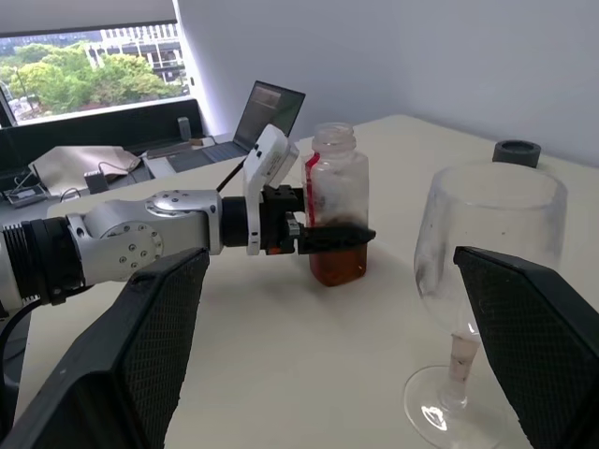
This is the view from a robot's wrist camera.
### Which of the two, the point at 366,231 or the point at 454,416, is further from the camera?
The point at 366,231 is the more distant one.

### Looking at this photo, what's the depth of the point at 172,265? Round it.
Depth: 8 centimeters.

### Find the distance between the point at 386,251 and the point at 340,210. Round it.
Estimated: 11 centimeters.

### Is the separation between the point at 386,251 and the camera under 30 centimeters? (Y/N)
N

